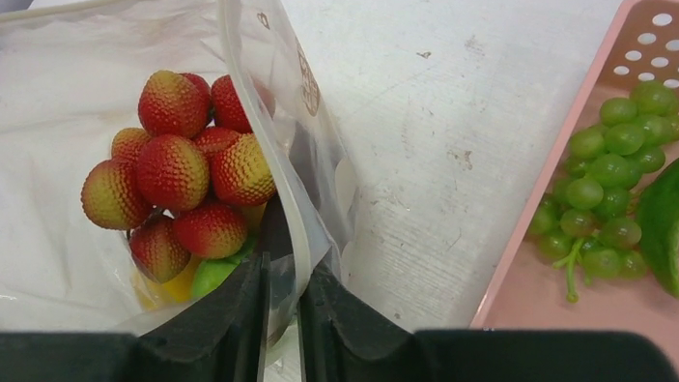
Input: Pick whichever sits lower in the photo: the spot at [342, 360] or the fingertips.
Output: the spot at [342, 360]
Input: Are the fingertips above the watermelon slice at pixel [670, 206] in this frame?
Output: no
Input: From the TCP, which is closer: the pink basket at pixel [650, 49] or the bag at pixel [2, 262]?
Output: pink basket
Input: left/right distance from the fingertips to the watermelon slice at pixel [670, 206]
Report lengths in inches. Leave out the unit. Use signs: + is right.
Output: 8.4
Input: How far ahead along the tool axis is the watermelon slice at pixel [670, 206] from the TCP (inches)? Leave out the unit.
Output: 2.6
